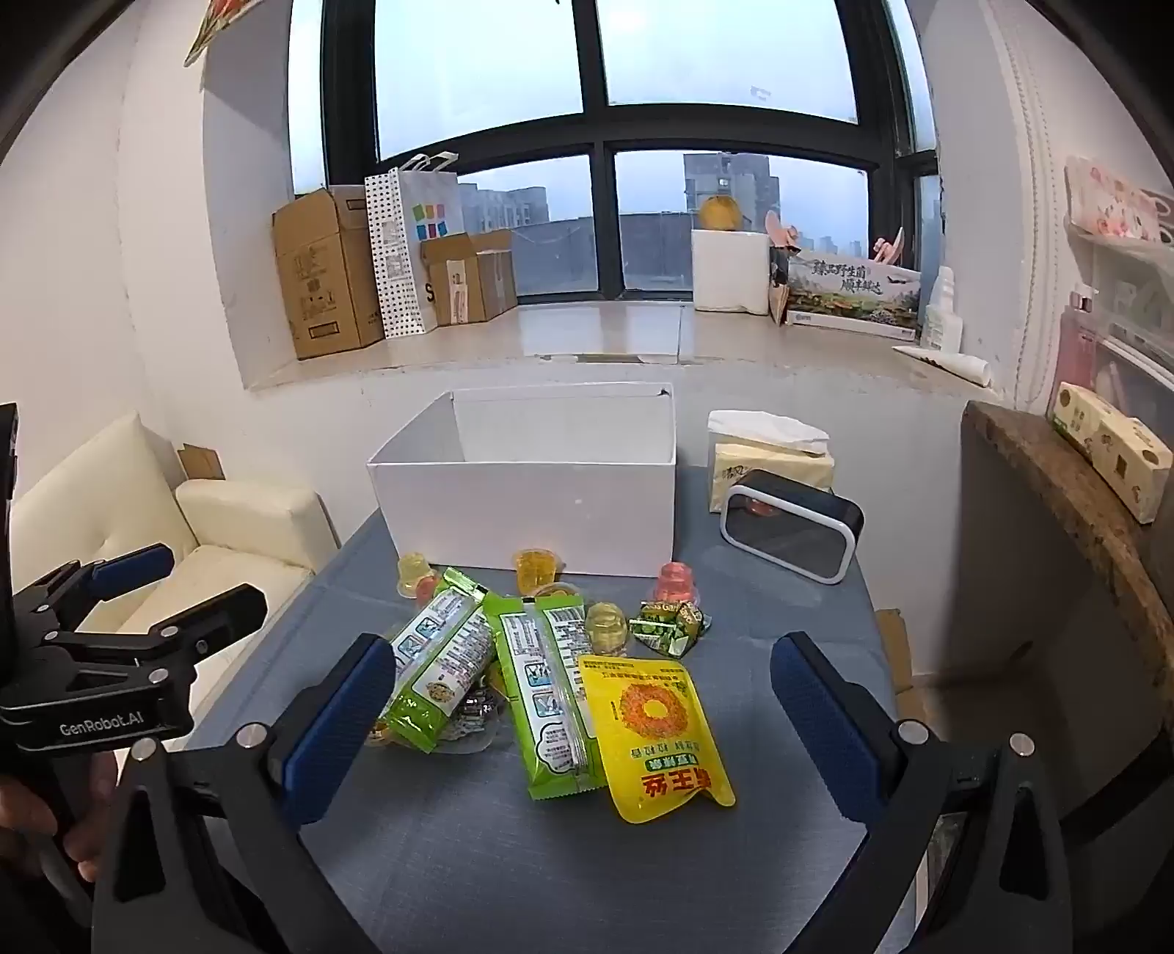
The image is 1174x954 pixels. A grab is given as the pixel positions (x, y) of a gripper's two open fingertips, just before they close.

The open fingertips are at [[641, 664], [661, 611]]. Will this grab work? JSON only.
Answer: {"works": true}

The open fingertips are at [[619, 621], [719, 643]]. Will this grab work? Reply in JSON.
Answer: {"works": false, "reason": "blocked"}

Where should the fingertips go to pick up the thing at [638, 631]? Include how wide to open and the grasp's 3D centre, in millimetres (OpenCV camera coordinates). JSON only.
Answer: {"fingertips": [[655, 669], [709, 616]], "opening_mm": 70, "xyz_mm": [81, 104, 334]}

